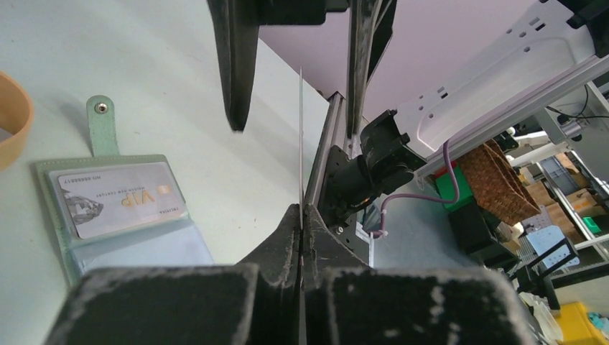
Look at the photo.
direct distance the surface at (70, 180)–the surface at (358, 223) ... 0.370 meters
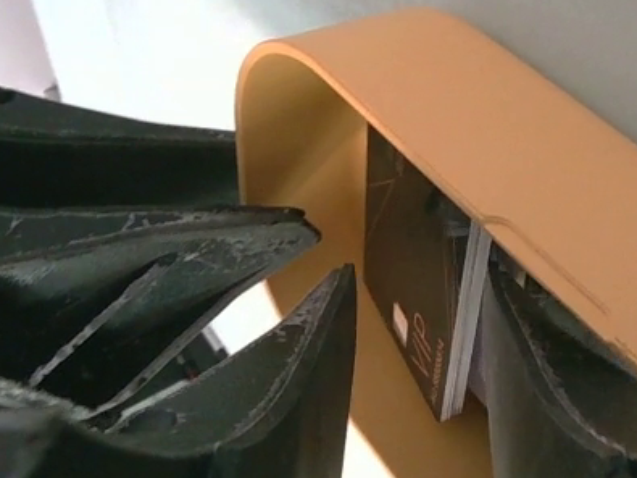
direct distance the surface at (231, 92)–the surface at (108, 65) ... 0.204 meters
